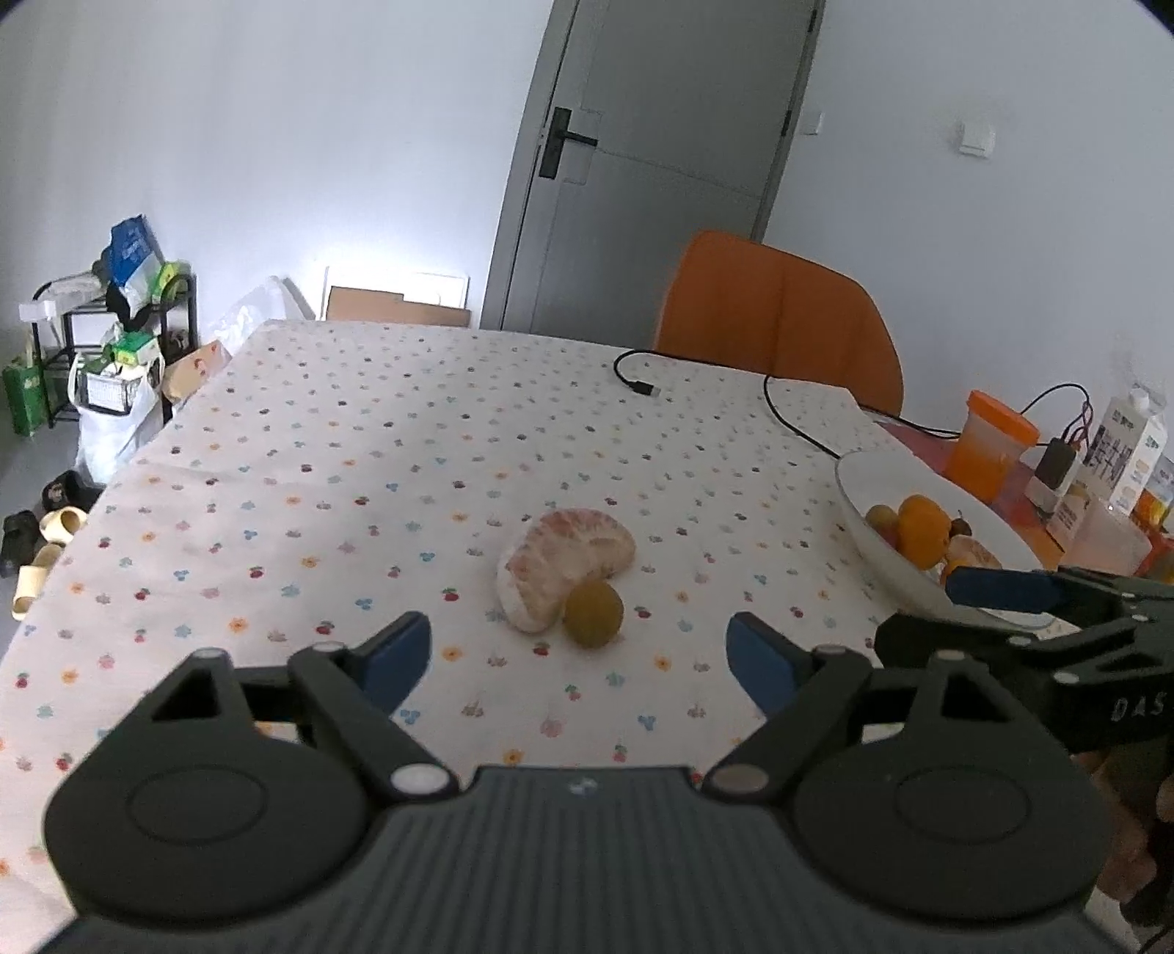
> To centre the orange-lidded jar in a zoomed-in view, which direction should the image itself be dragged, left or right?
left
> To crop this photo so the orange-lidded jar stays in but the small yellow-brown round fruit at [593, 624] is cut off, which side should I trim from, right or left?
left
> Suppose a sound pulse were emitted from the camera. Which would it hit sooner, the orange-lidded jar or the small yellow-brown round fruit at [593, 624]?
the small yellow-brown round fruit
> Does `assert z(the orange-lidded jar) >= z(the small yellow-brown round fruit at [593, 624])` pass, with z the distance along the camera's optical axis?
yes
